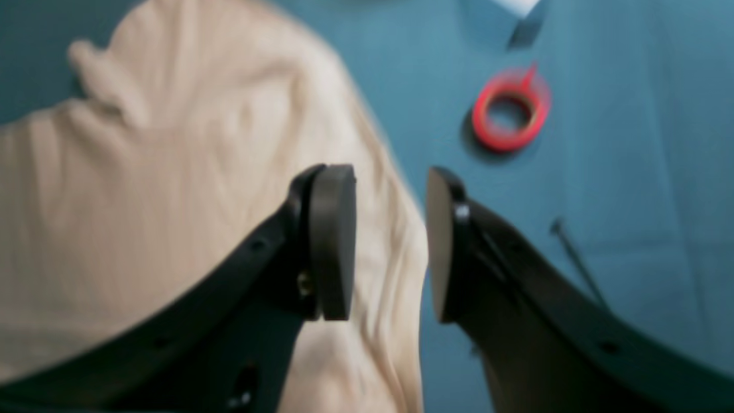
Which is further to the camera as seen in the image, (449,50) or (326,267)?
(449,50)

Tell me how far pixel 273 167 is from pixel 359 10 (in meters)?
0.15

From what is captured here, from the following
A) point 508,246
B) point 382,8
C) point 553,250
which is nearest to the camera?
point 508,246

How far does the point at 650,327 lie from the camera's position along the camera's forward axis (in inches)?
8.32

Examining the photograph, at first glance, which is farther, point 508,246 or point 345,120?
point 345,120

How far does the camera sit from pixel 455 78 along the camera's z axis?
271 millimetres

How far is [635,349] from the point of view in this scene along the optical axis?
51mm

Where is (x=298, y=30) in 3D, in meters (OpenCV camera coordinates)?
(-0.056, -0.147, 0.308)

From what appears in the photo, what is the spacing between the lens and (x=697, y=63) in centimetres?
23.7

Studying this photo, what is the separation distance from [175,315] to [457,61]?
267 millimetres

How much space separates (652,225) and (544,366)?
224mm

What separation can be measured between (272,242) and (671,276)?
25.1cm

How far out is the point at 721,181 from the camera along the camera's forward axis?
0.22 metres

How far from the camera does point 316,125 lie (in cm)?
28.4

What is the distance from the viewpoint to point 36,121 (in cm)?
34.8

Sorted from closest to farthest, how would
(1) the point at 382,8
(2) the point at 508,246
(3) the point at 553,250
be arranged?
(2) the point at 508,246 < (3) the point at 553,250 < (1) the point at 382,8

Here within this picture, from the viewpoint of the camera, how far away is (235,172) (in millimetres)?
291

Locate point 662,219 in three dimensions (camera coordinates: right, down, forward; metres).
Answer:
(0.190, 0.008, 0.222)

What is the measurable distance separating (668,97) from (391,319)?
0.790ft

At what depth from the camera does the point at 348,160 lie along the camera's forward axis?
272 mm

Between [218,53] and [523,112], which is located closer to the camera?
[523,112]

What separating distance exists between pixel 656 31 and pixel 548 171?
130mm

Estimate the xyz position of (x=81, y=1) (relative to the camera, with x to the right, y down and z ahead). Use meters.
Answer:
(-0.279, -0.201, 0.369)
